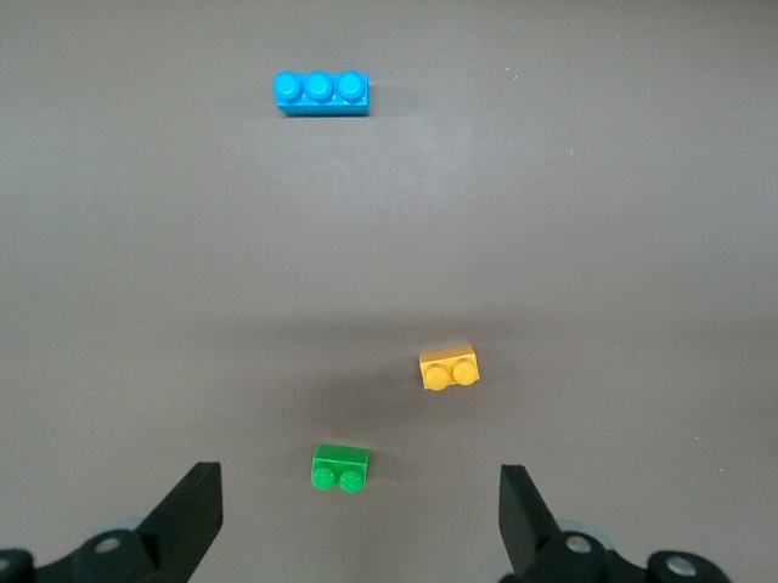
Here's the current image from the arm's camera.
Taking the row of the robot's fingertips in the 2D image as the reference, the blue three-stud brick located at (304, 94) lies above it.
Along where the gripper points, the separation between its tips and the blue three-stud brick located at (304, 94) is 0.332 meters.
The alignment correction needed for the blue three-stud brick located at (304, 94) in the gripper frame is 0.079 meters to the left and 0.239 meters up.
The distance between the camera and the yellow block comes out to 0.512 meters.
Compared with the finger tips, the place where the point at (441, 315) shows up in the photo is higher.
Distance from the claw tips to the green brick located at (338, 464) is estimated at 0.400 meters.
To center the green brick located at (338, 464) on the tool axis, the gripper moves 0.052 meters to the left and 0.162 meters down.
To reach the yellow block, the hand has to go right.
